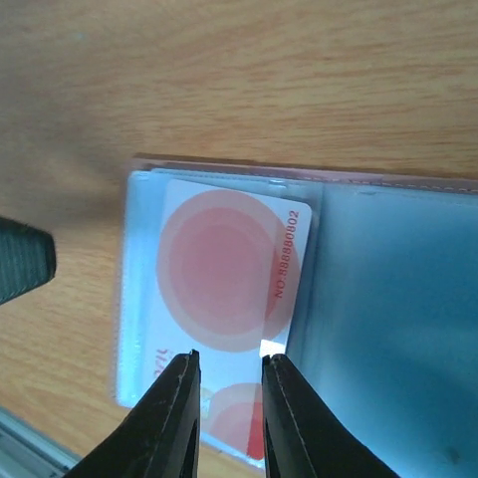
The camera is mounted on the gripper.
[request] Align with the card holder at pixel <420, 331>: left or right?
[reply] right
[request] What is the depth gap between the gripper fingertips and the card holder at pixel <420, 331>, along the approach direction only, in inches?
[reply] 0.4
